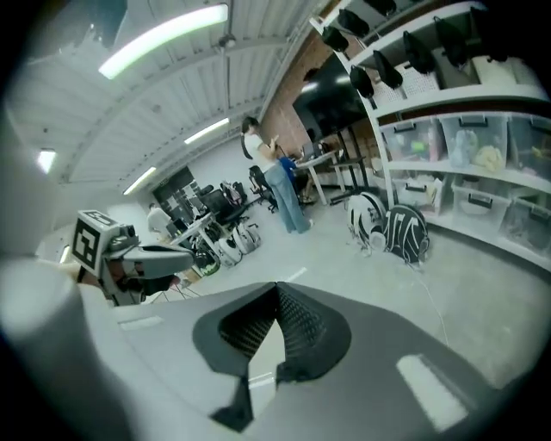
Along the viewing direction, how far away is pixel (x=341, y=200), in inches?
About 77.4 in.

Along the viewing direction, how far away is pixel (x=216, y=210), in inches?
About 95.0 in.

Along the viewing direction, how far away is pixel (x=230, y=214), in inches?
About 99.0 in.

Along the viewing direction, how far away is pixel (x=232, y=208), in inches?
About 102.7 in.

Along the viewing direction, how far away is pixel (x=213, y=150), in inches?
About 158.7 in.

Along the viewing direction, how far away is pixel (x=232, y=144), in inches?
About 162.5 in.

